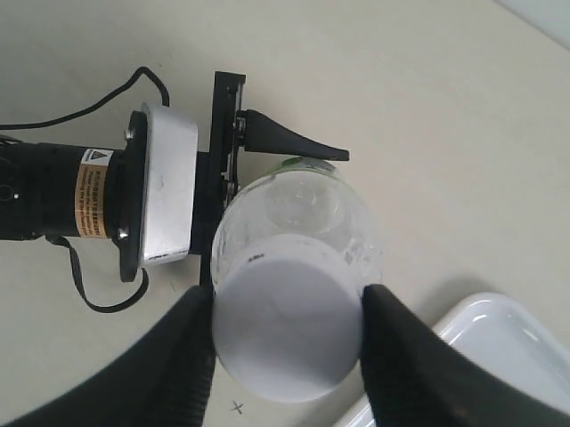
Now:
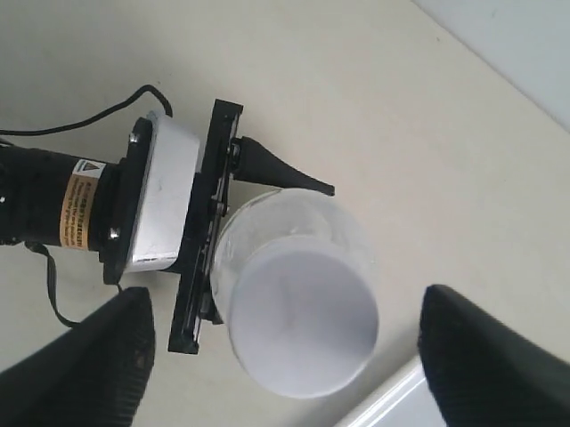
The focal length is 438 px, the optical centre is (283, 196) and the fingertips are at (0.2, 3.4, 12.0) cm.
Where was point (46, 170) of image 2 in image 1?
[55, 163]
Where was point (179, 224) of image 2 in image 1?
[185, 218]
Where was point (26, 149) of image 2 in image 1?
[33, 144]
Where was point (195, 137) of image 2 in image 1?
[193, 125]
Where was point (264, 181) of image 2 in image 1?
[275, 151]
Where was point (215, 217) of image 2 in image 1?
[227, 197]
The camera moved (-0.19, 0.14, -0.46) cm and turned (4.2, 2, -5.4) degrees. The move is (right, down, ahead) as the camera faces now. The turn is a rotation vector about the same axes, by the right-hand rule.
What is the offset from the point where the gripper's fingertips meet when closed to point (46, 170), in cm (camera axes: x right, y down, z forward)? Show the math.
Same point in image 1: (55, 163)
Lens distortion: small
Without the rotation = (55, 163) rotated by (-4.2, -2, 5.4) degrees = (39, 172)
Parallax in x = 39 - 46 = -7 px, too small to triangulate
Depth by eye ≈ 25.4 cm
Right of the camera = (x - centre x) · depth / focal length = (46 - 283) · 25.4 / 438 = -13.7 cm
Down from the camera = (y - centre y) · depth / focal length = (170 - 196) · 25.4 / 438 = -1.5 cm
From the fingertips = (right, down, depth) - fingertips = (-13.7, -1.5, 25.4) - (0.2, 3.4, 12.0) = (-13.9, -4.9, 13.4) cm
Between the fingers? no
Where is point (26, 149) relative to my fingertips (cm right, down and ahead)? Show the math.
Same point in image 1: (33, 144)
Lens distortion: small
Without the rotation = (33, 144) rotated by (-4.2, -2, 5.4) degrees = (19, 151)
Parallax in x = 19 - 26 = -7 px, too small to triangulate
Depth by eye ≈ 26.4 cm
Right of the camera ≈ -15.3 cm
Down from the camera ≈ -2.8 cm
From the fingertips = (right, down, depth) - fingertips = (-15.3, -2.8, 26.4) - (0.2, 3.4, 12.0) = (-15.5, -6.2, 14.4) cm
Between the fingers? no
